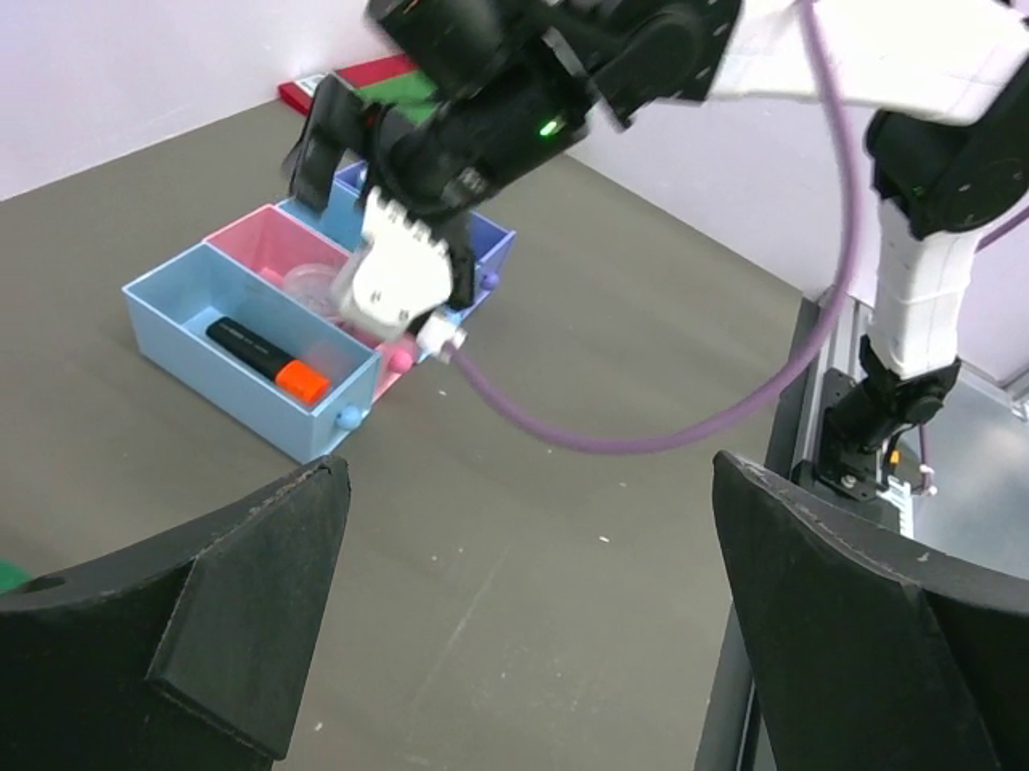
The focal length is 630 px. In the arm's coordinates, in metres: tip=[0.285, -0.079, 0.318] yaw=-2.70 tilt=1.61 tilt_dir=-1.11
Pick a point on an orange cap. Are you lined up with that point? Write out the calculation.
Orange cap: at (301, 381)
Where the gripper would land if lowered vertically: (386, 753)
Offset right in the image ~ -0.108 m
Offset up in the image ~ 0.245 m
Image right, in the arm's axes = (cos(yaw), sin(yaw)) = (cos(-2.70), sin(-2.70)) = (-0.904, -0.427)
Image up, in the arm's axes = (-sin(yaw), cos(yaw)) = (0.427, -0.904)
Move = offset right * image right + offset up * image up = -0.108 * (-0.904, -0.427) + 0.245 * (0.427, -0.904) = (0.202, -0.175) m
Target = tip + move = (0.285, -0.079) + (0.202, -0.175) = (0.487, -0.254) m
Length of the move = sqrt(0.202**2 + (-0.175)**2) = 0.267 m
Lined up (within 0.02 m)? 0.267 >= 0.02, so no
